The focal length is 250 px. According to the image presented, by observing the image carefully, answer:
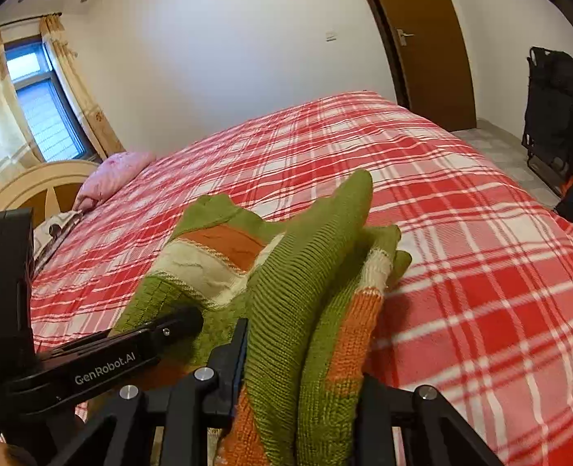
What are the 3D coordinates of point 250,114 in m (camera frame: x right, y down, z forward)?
(-0.310, -1.060, 2.058)

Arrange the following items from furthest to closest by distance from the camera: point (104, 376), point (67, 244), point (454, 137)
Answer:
point (67, 244)
point (454, 137)
point (104, 376)

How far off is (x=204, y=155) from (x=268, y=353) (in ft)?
3.054

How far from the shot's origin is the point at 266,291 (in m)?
0.091

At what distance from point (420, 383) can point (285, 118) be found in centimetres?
101.8

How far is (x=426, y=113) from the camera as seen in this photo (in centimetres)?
186.6

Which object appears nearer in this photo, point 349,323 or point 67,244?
point 349,323

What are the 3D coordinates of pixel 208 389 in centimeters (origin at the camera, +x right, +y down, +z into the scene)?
(-2.5, 4.9, 6.6)

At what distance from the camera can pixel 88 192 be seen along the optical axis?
44.65 inches

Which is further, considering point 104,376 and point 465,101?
point 465,101

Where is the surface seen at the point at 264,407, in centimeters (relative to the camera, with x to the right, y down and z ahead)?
(-0.6, 5.3, 6.3)

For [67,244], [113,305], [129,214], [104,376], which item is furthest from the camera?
[67,244]

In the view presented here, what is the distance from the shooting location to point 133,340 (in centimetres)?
9.3

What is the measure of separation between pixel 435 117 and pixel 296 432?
8.442 feet

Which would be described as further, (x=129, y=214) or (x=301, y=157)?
(x=129, y=214)

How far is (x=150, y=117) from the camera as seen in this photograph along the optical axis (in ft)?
6.464

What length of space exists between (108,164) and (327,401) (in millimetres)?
1845

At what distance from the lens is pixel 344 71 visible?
182.4cm

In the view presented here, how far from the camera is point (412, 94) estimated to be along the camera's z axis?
1770 millimetres

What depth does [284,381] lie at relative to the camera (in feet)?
0.229

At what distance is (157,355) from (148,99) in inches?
99.21

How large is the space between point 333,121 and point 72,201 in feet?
5.742

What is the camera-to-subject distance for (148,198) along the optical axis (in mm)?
722
